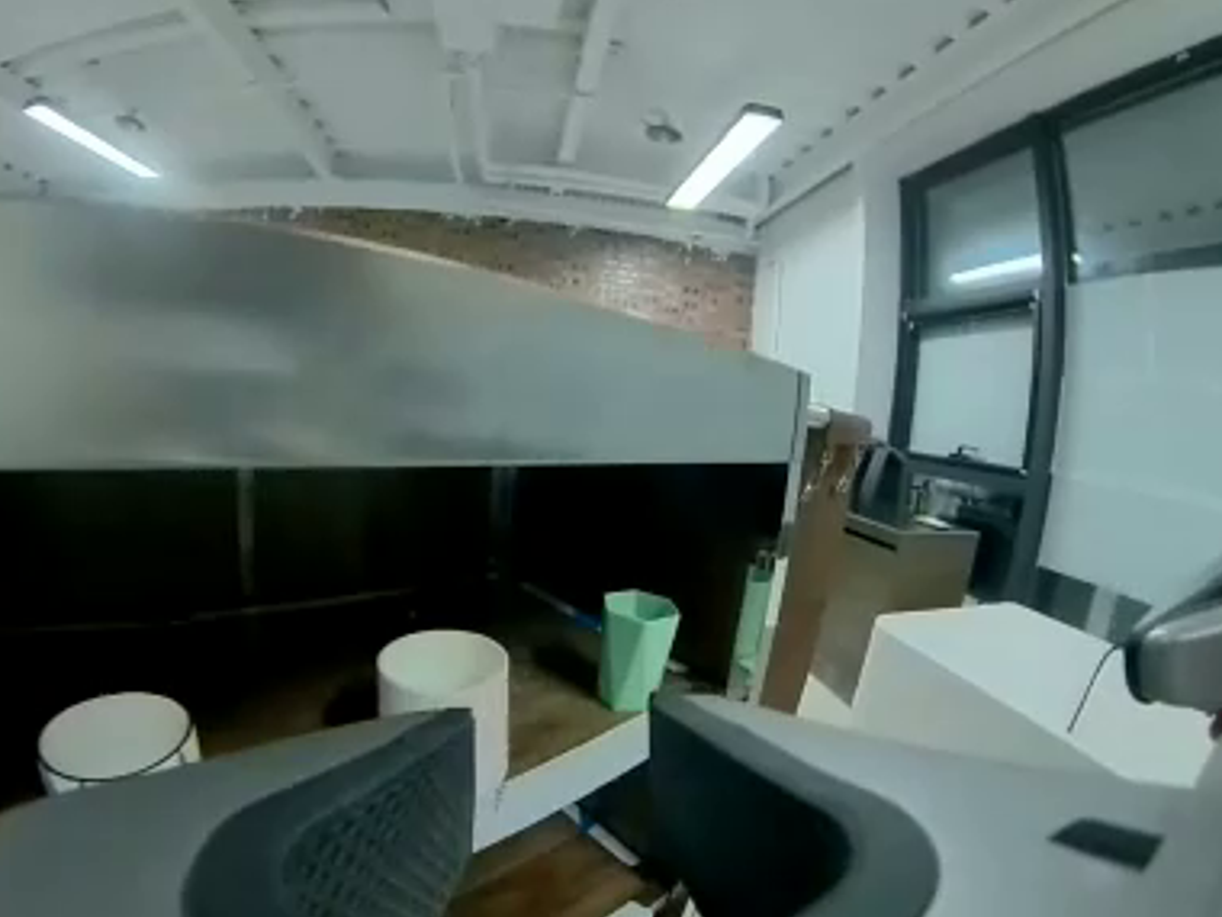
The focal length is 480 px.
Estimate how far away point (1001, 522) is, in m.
1.898
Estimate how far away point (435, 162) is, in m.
3.138
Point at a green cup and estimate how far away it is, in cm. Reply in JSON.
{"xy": [638, 625], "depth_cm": 37.9}
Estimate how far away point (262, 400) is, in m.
0.136
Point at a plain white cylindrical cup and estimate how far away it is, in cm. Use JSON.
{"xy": [146, 728], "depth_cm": 17.4}
